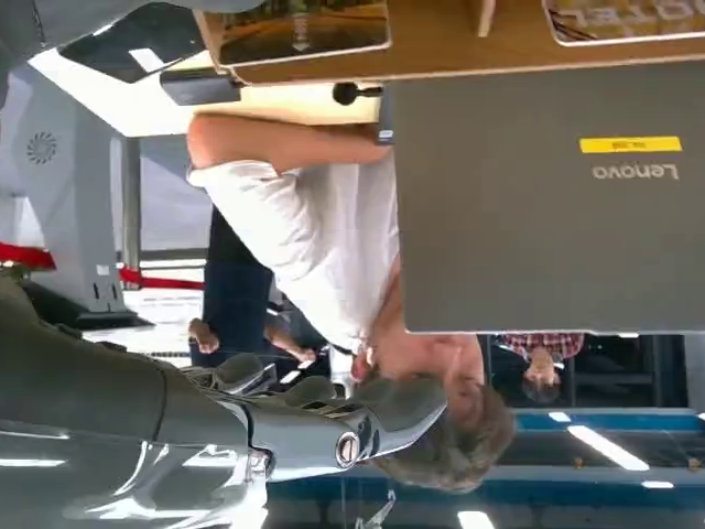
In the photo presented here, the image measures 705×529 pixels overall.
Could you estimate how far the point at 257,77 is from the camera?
0.186 metres

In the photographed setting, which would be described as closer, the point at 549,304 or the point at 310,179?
the point at 549,304

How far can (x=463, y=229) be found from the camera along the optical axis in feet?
1.193

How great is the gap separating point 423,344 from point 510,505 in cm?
443.3

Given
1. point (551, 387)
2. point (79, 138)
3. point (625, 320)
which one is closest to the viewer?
point (625, 320)

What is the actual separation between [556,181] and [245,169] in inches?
13.38

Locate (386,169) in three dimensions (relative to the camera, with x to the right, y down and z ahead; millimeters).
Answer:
(47, -139, 704)

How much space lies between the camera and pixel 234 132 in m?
0.563

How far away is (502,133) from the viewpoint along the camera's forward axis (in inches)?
15.32

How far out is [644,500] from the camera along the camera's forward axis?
14.001ft

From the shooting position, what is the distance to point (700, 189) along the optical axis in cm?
37.4

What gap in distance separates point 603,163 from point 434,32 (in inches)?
9.88

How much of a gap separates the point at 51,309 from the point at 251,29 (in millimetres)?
1411

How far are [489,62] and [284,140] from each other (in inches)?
17.34

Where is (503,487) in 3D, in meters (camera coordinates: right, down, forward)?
(1.377, 2.046, 4.442)

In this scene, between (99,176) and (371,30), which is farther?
(99,176)

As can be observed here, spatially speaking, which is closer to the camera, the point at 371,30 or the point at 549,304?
the point at 371,30

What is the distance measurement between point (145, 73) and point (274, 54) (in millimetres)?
346

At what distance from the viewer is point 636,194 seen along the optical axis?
37.3cm

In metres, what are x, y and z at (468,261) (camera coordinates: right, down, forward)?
(0.084, -0.002, 0.356)

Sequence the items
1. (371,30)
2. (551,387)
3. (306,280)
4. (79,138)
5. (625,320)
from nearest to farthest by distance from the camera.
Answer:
(371,30), (625,320), (306,280), (79,138), (551,387)

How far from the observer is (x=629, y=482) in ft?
14.108

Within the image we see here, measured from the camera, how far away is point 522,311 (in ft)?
1.133
